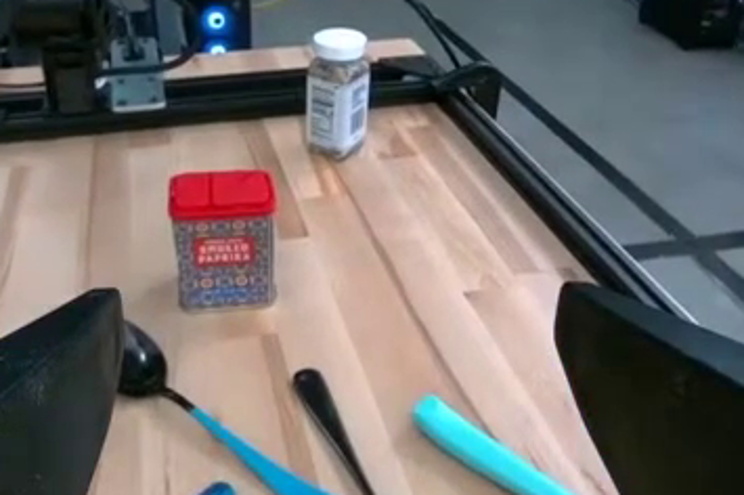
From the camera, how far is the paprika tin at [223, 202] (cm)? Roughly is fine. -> 41 cm
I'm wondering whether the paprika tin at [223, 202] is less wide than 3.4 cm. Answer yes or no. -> no
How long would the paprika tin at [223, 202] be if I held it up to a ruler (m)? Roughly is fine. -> 0.09 m
